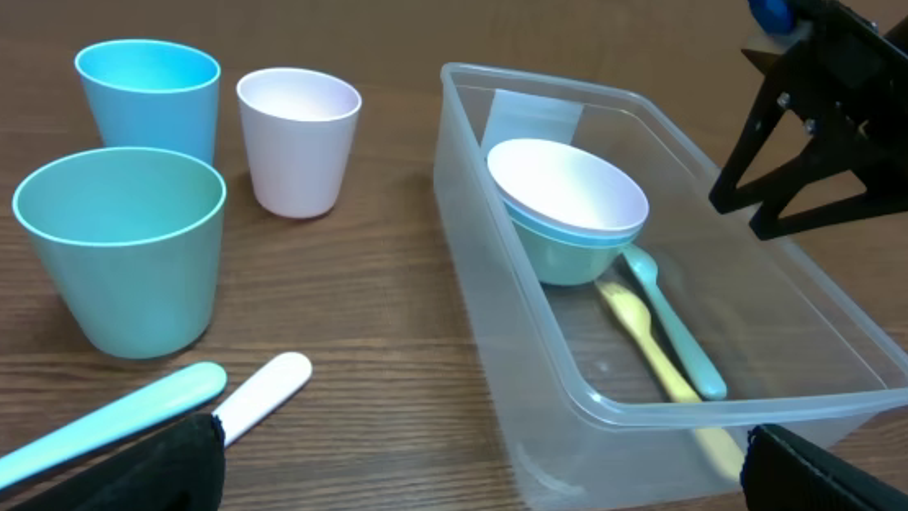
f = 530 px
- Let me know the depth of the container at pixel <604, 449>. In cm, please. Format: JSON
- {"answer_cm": 20.2}
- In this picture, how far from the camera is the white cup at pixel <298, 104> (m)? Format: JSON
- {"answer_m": 0.371}
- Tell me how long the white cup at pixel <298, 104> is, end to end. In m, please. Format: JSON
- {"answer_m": 0.101}
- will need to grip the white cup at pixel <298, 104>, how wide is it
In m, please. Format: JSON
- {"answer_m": 0.064}
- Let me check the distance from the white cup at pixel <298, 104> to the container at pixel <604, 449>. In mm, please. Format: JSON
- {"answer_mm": 303}
